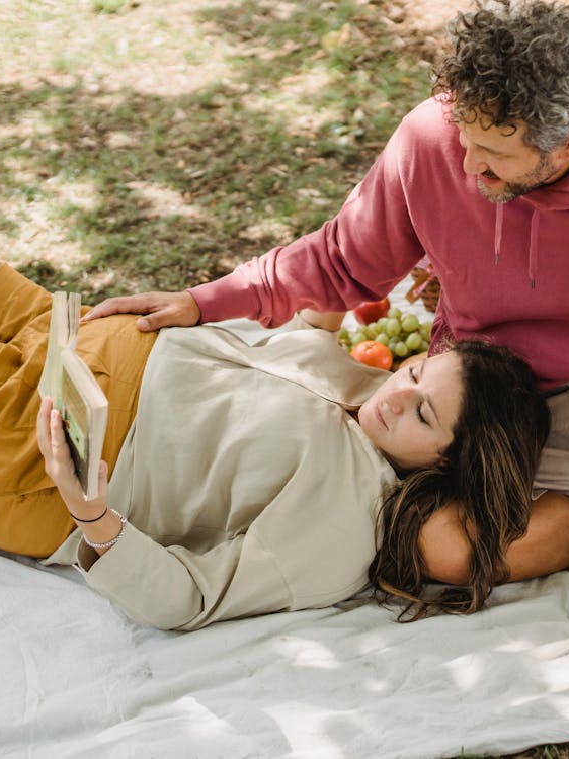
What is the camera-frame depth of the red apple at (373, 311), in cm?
440.2
